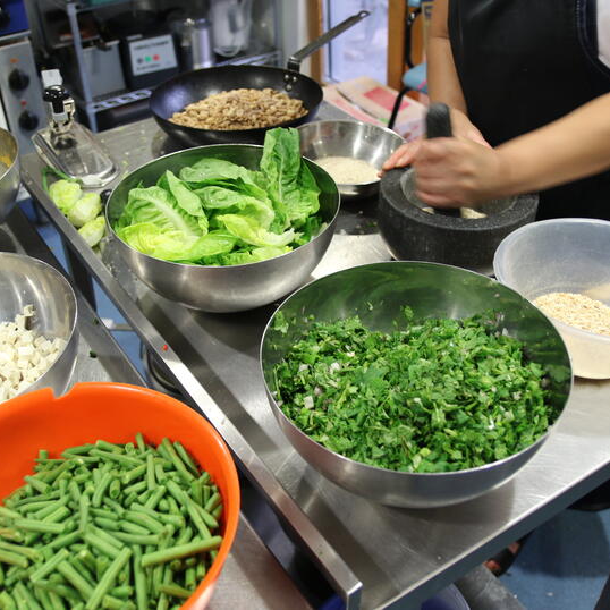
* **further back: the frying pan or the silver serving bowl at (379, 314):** frying pan
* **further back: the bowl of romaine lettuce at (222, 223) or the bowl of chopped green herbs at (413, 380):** bowl of romaine lettuce
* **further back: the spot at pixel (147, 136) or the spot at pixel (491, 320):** spot at pixel (147, 136)
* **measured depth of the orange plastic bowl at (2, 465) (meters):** 0.922
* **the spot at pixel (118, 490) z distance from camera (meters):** 0.875
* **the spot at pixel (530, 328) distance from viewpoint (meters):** 0.967
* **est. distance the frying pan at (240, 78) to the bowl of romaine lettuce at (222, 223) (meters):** 0.577
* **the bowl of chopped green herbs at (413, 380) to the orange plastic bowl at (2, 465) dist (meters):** 0.440
